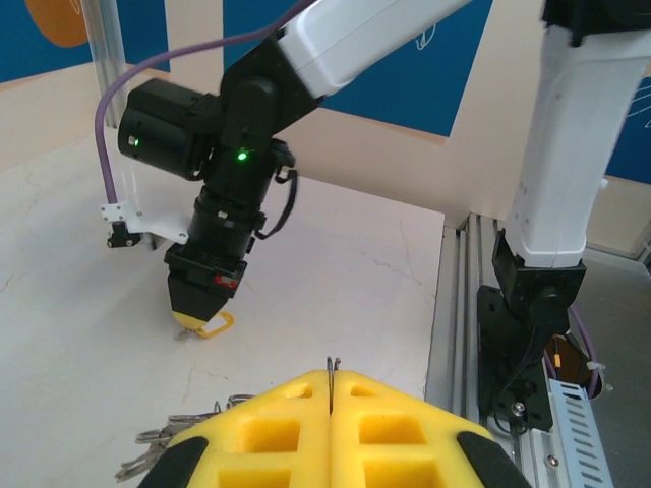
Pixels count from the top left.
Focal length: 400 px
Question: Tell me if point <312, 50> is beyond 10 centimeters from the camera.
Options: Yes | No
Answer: Yes

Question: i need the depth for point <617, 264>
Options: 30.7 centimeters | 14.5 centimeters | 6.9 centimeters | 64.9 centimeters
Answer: 64.9 centimeters

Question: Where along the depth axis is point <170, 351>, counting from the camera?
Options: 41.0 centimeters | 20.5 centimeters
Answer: 41.0 centimeters

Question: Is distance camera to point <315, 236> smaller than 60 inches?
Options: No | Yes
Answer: Yes

